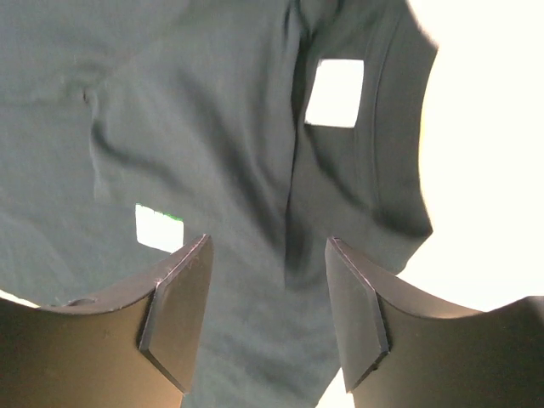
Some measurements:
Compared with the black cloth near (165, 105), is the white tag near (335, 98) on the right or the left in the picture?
Right
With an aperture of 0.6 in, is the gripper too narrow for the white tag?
Yes
